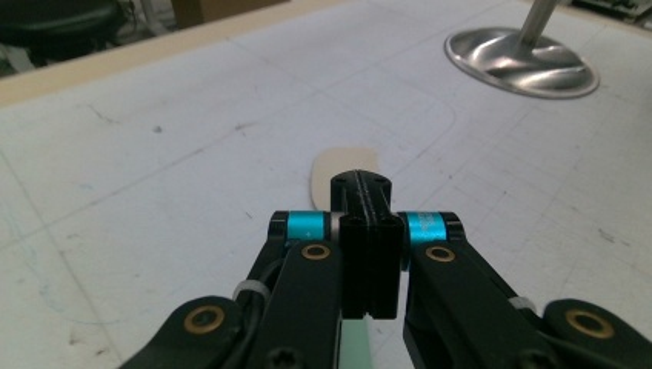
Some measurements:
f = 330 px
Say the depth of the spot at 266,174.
20.5 cm
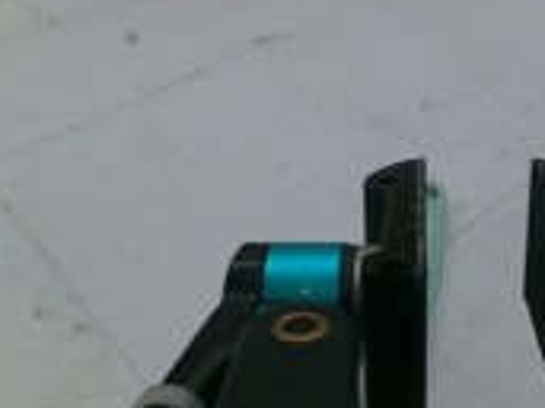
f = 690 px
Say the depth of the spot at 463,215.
23.3 cm
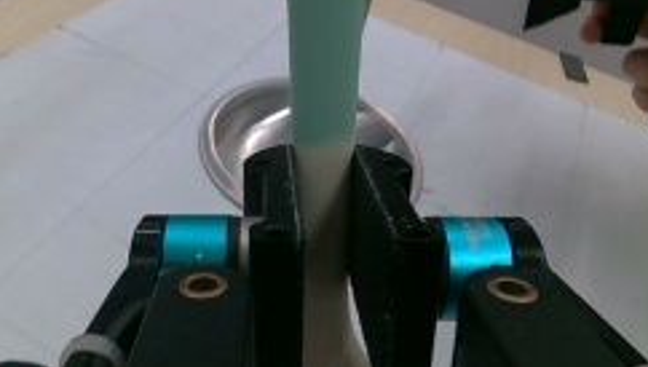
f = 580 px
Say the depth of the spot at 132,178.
33.7 cm
